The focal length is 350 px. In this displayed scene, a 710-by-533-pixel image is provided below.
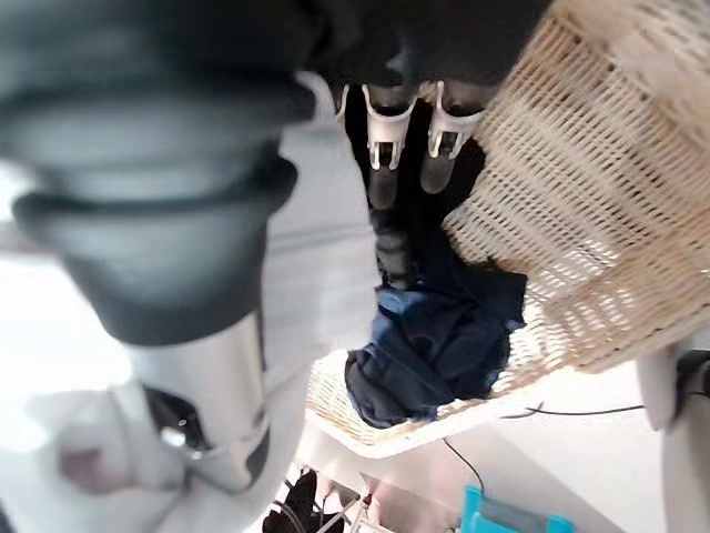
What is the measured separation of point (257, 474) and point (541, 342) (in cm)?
29.5

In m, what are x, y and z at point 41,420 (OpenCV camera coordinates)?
(-0.097, 0.045, 0.114)

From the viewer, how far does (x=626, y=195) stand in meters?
0.276

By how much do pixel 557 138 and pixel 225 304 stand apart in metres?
0.302

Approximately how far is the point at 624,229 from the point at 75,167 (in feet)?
1.191

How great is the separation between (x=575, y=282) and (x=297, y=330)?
30.6 centimetres

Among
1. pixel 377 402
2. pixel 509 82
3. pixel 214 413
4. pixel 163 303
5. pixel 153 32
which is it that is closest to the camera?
pixel 153 32

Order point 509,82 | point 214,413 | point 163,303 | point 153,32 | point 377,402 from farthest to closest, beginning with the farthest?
point 377,402 → point 509,82 → point 214,413 → point 163,303 → point 153,32

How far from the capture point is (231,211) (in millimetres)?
64

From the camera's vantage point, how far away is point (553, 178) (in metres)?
0.288

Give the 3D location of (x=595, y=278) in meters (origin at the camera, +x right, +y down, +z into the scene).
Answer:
(0.231, -0.005, 0.316)

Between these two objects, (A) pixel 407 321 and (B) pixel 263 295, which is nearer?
(B) pixel 263 295

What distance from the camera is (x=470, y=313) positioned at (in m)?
0.318

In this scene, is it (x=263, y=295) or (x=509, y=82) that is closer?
(x=263, y=295)

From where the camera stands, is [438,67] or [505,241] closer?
[438,67]

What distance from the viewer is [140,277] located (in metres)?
0.065

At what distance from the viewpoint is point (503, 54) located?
2.93 inches

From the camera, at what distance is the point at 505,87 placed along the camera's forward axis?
27.1 centimetres

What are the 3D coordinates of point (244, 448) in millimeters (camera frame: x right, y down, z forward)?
(-27, 48, 102)

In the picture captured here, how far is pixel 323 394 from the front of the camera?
0.516 m

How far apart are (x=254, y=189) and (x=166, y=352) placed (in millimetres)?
42

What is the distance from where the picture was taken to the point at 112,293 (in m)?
0.067

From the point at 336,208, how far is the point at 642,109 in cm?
27.2
